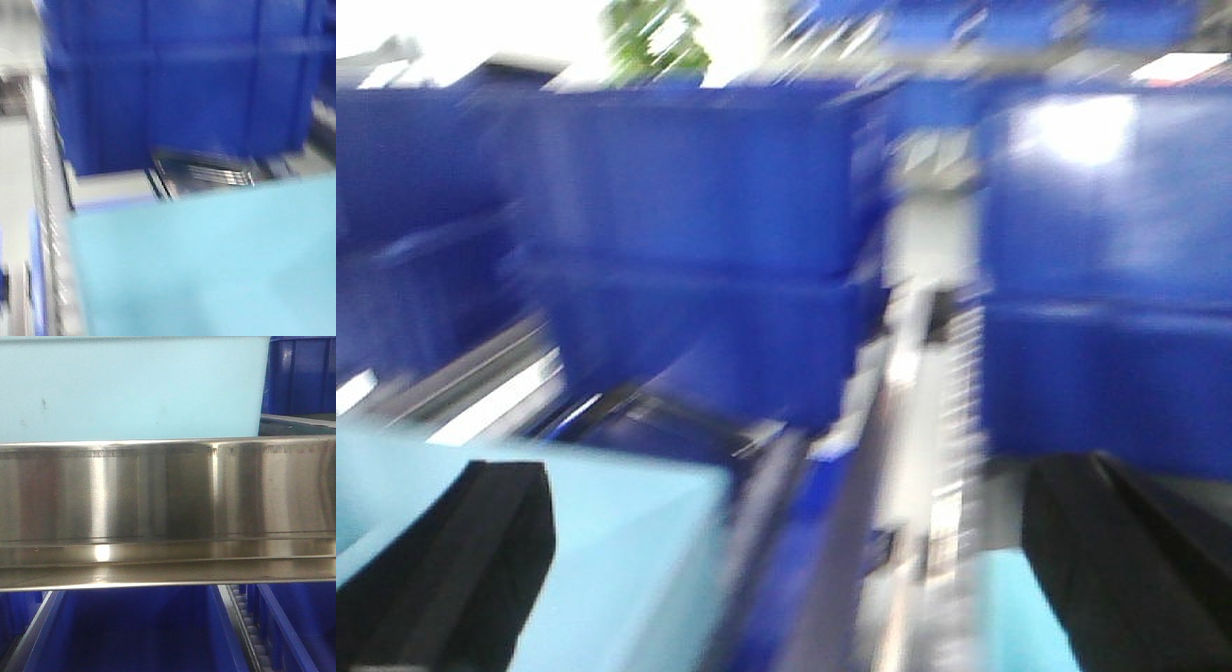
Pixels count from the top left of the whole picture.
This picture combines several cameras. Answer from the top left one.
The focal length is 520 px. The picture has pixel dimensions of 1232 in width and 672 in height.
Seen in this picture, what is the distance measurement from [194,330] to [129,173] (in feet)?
1.00

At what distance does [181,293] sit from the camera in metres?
0.46

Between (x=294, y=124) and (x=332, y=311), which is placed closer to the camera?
(x=332, y=311)

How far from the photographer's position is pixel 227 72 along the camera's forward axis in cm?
64.9

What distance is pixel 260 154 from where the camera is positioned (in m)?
0.73

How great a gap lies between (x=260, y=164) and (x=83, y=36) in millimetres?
290

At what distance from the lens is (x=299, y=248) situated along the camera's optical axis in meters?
0.47

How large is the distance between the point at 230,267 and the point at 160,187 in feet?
0.64

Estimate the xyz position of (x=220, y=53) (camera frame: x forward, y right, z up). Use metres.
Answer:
(0.633, 0.064, 0.139)

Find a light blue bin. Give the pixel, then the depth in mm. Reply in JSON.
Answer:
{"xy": [248, 284], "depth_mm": 470}

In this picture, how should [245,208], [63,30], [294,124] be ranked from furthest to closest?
[294,124], [63,30], [245,208]

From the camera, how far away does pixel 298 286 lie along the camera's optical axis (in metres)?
0.47

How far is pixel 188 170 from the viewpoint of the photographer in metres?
0.65

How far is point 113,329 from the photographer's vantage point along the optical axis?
42.6 cm

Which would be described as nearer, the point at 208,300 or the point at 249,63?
the point at 208,300

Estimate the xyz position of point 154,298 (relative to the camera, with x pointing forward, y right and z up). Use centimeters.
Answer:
(45.0, -1.1, -11.0)

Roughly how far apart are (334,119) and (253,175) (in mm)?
243

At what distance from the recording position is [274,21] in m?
0.64
